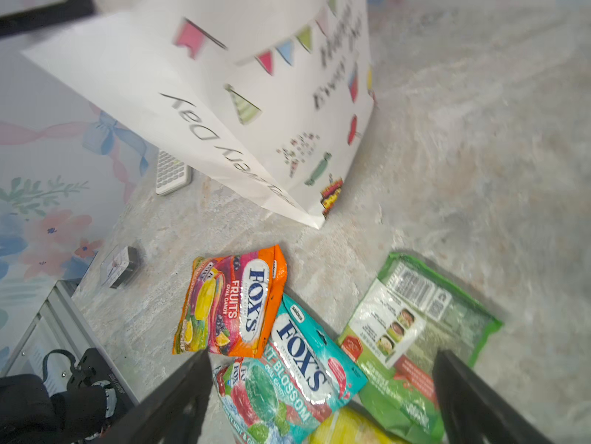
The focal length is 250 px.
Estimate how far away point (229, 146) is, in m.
0.196
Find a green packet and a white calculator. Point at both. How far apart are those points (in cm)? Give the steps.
Green packet: pixel (415, 316), depth ≈ 26.1 cm
White calculator: pixel (174, 174), depth ≈ 47.5 cm
Offset in the image plane ≈ 42.2 cm
Depth offset = 47.5 - 26.1 = 21.4 cm
Total distance = √(offset in the image plane² + depth offset²) = √(42.2² + 21.4²) = 47.3 cm
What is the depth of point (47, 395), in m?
0.311
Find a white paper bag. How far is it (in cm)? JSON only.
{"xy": [240, 84], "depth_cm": 15.8}
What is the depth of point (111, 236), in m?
0.517
